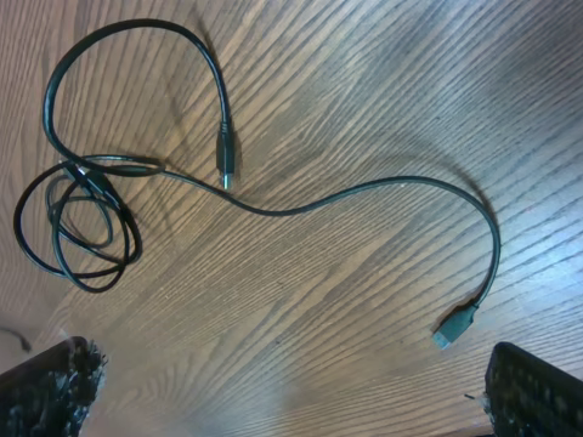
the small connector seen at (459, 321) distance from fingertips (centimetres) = 22.1
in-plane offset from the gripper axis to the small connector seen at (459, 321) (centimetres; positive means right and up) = 11.4, -11.2
